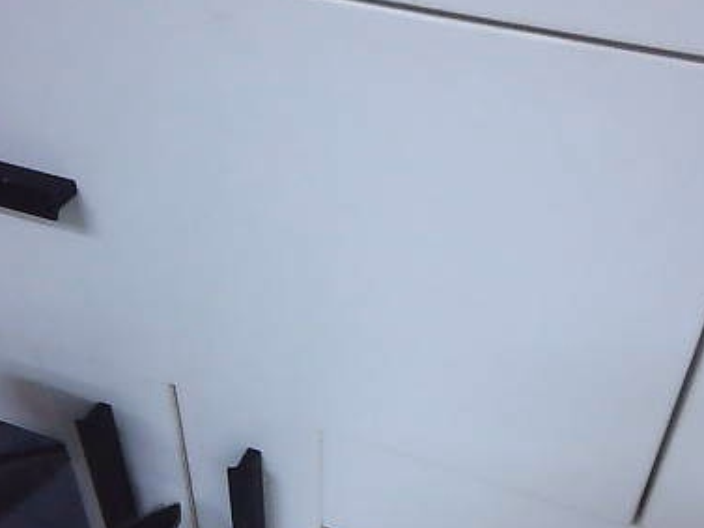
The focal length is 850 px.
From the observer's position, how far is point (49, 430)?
0.43 meters

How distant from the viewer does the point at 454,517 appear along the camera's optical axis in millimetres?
358

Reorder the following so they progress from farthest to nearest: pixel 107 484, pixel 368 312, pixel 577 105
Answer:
1. pixel 107 484
2. pixel 368 312
3. pixel 577 105

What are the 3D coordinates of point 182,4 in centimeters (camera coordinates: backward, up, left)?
(-25.2, 7.7, 5.0)

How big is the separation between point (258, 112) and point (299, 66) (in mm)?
24

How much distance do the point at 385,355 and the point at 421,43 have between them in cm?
12.5

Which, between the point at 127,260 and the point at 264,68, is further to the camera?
the point at 127,260

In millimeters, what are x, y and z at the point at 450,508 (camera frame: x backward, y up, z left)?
(-355, -102, -41)

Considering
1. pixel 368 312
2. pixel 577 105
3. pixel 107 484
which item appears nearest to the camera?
pixel 577 105

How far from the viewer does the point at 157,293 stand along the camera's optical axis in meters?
0.34

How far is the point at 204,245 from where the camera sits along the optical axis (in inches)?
12.26

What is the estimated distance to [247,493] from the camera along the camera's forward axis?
38.2 centimetres

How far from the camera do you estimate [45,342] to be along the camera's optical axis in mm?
387

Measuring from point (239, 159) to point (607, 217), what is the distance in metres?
0.12

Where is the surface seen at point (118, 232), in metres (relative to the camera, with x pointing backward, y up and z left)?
(-0.324, 0.012, 0.087)

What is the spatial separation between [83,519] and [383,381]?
24.6cm

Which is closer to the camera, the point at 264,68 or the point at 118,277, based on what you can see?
the point at 264,68

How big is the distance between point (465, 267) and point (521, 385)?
52 mm

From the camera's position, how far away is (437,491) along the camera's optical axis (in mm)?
351

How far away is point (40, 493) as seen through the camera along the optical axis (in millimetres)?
483

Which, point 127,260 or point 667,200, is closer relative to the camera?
point 667,200

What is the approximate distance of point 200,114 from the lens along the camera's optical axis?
0.28 m

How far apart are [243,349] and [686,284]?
0.565 feet
